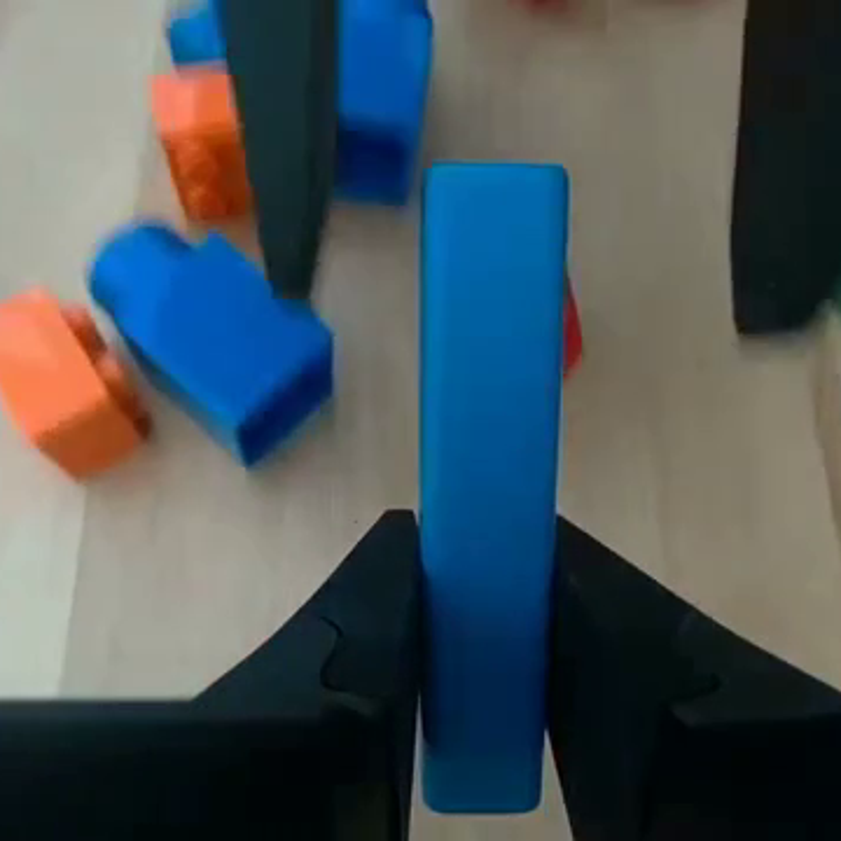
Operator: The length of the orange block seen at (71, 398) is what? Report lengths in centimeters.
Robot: Roughly 4.2 cm.
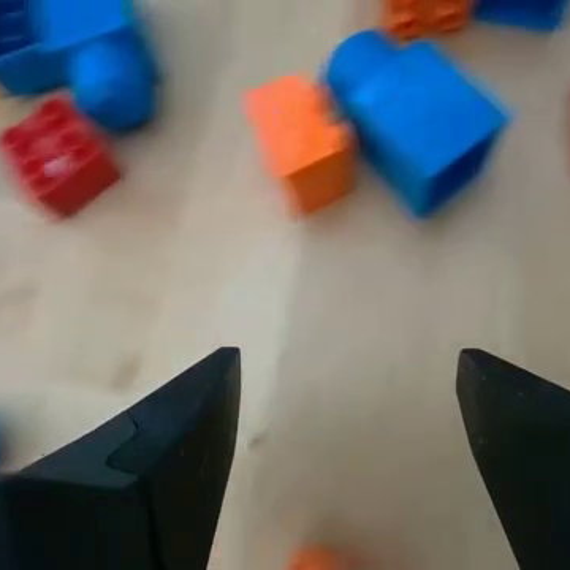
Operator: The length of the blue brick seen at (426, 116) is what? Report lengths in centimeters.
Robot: Roughly 6.0 cm.
